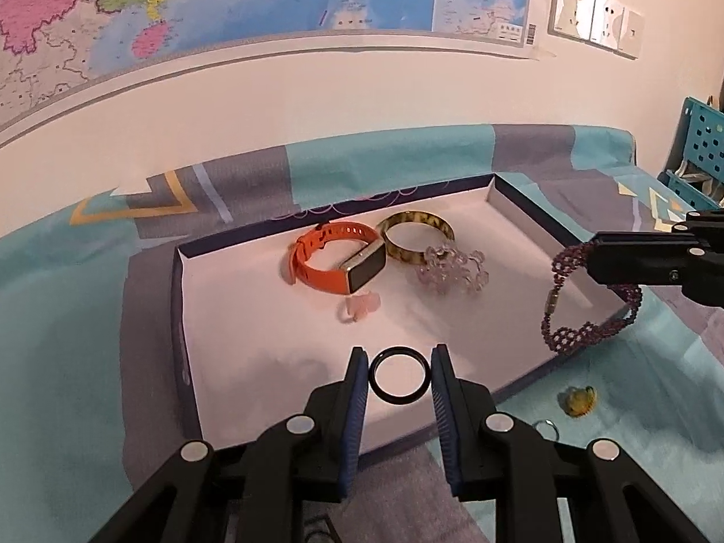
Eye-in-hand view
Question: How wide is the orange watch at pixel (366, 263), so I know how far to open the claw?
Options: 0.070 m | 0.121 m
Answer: 0.070 m

